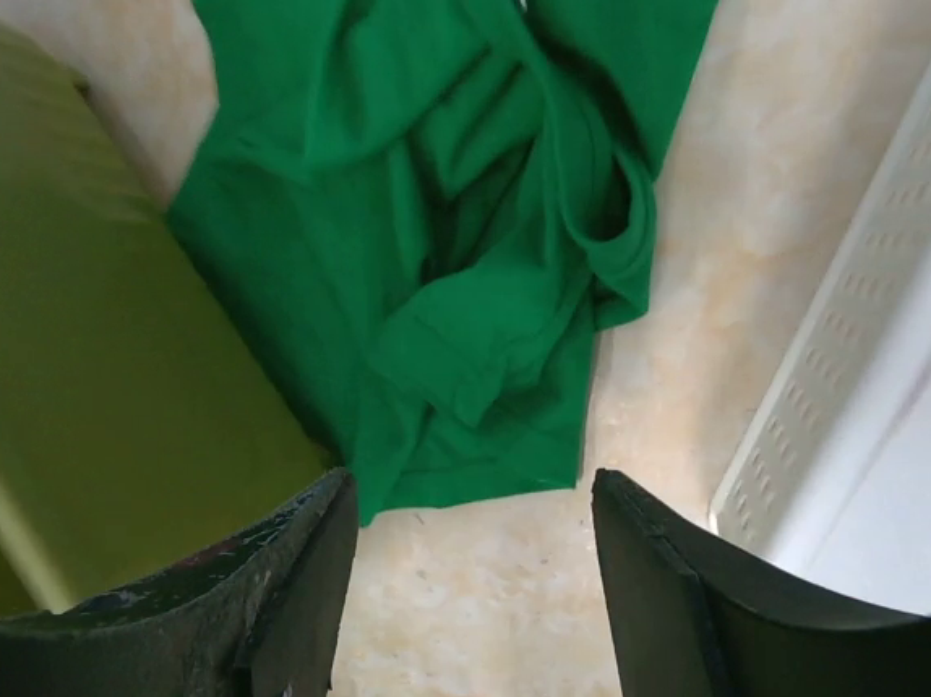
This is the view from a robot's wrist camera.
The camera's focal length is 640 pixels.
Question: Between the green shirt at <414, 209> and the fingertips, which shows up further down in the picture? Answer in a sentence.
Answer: In the picture, the fingertips appear further down.

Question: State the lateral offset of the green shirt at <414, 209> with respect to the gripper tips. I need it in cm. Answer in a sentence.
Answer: Compared with the fingertips, the green shirt at <414, 209> sits off to the side by 2.7 cm left.

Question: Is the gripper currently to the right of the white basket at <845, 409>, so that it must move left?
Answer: no

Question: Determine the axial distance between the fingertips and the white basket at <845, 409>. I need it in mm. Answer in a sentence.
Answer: The approach depth from the fingertips to the white basket at <845, 409> is about 26 mm.

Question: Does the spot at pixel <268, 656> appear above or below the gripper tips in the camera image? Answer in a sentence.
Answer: In the camera image, the spot at pixel <268, 656> is below the gripper tips.

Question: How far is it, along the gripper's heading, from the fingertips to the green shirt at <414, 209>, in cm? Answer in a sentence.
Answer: The along-axis distance from the fingertips to the green shirt at <414, 209> works out to 13.2 cm.

